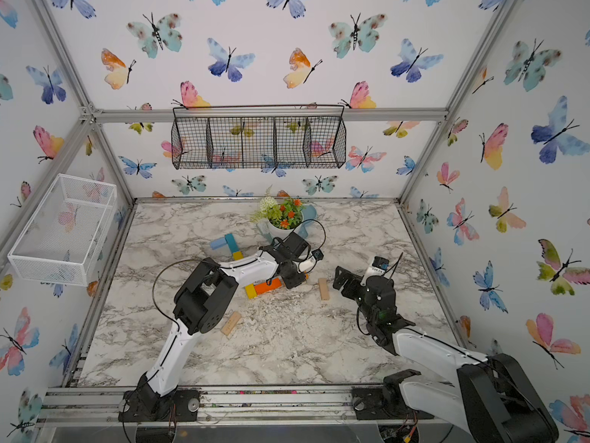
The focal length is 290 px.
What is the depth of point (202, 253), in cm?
106.6
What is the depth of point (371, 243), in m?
1.10
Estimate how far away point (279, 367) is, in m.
0.82
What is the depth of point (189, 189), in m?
1.25
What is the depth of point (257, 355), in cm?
84.1
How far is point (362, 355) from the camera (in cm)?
84.2
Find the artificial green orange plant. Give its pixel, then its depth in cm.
(288, 214), 98.4 cm
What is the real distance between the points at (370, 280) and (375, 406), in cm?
33.6
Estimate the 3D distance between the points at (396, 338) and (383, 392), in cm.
17.4
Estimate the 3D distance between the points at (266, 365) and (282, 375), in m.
0.05
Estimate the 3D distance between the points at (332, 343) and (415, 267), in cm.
43.2
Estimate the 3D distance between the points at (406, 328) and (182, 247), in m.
0.77
